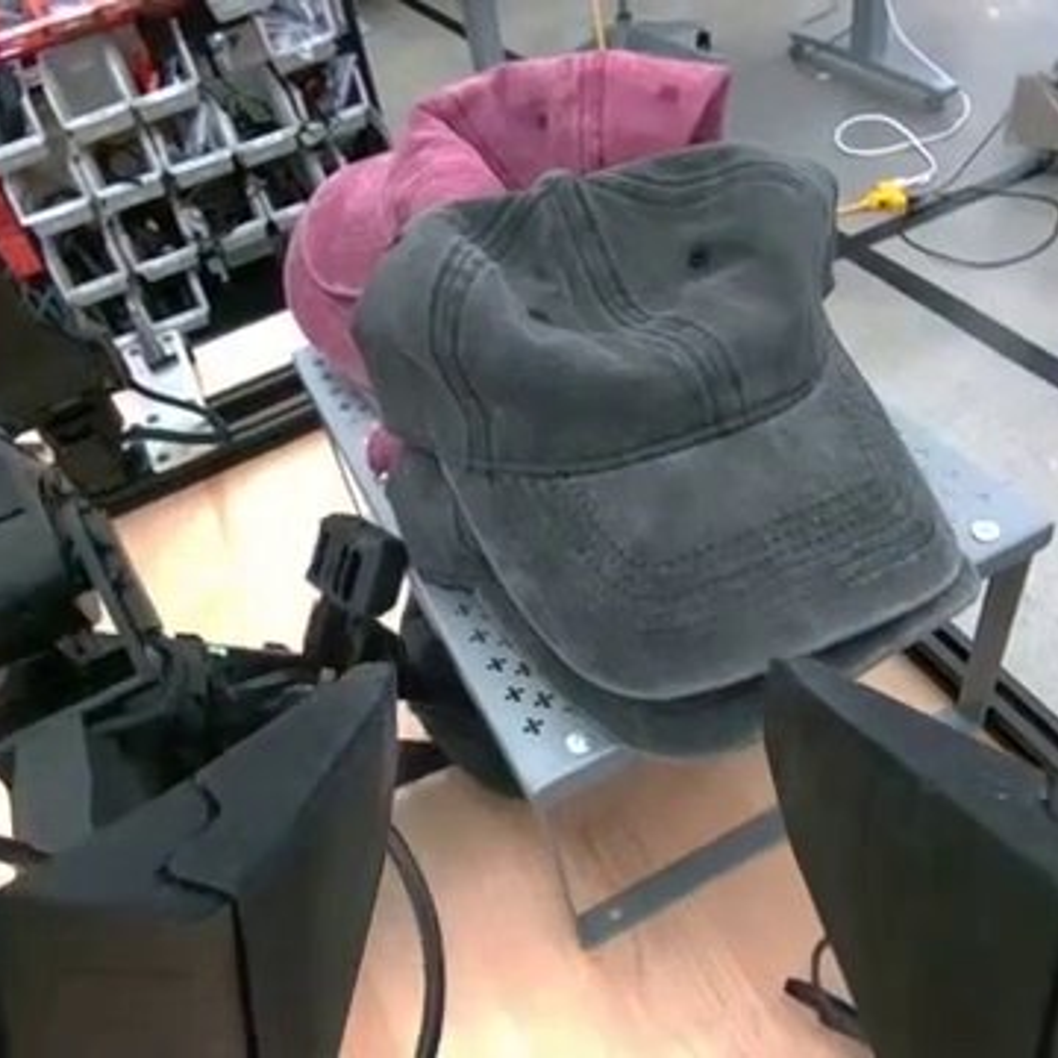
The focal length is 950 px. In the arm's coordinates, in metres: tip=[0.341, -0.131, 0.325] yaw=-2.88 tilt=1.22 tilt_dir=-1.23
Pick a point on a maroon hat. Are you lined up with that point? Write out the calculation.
Maroon hat: at (542, 133)
Where the gripper would land if lowered vertically: below the picture
Error right in the picture ≈ -0.001 m
Error up in the picture ≈ 0.384 m
Picture right, in the arm's axes = (cos(yaw), sin(yaw)) = (cos(-2.88), sin(-2.88)) = (-0.966, -0.259)
Picture up, in the arm's axes = (-sin(yaw), cos(yaw)) = (0.259, -0.966)
Move = error right × picture right + error up × picture up = -0.001 × (-0.966, -0.259) + 0.384 × (0.259, -0.966) = (0.100, -0.371) m
Target = tip + move = (0.341, -0.131) + (0.100, -0.371) = (0.441, -0.502) m
Distance to move = √(0.100² + (-0.371)²) = 0.384 m
Lined up (within 0.02 m)? 0.384 ≥ 0.02, so no
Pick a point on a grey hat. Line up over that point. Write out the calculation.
Grey hat: at (674, 383)
Where the gripper would land if lowered vertically: below the picture
Error right in the picture ≈ 0.030 m
Error up in the picture ≈ 0.180 m
Picture right, in the arm's axes = (cos(yaw), sin(yaw)) = (cos(-2.88), sin(-2.88)) = (-0.966, -0.259)
Picture up, in the arm's axes = (-sin(yaw), cos(yaw)) = (0.259, -0.966)
Move = error right × picture right + error up × picture up = 0.030 × (-0.966, -0.259) + 0.180 × (0.259, -0.966) = (0.018, -0.182) m
Target = tip + move = (0.341, -0.131) + (0.018, -0.182) = (0.359, -0.313) m
Distance to move = √(0.018² + (-0.182)²) = 0.183 m
Lined up before moving (within 0.02 m)? 0.183 ≥ 0.02, so no
